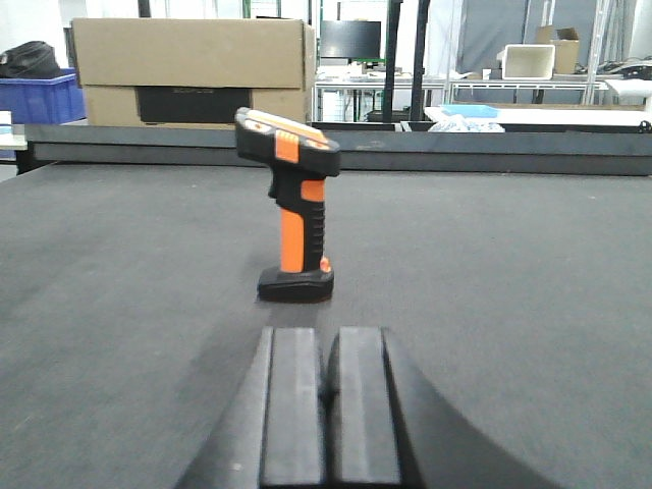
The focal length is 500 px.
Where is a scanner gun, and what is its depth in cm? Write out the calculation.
Pixel: (293, 209)
Edge pixels: (287, 119), (287, 301)
Span in pixels = 301 - 119 = 182 px
Actual span ≈ 18.1 cm
Depth = focal length × actual span / span in pixels = 500 × 18.1 / 182 = 49.7 cm
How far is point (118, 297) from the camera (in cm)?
52.0
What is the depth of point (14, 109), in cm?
178.9
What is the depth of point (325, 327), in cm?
46.7
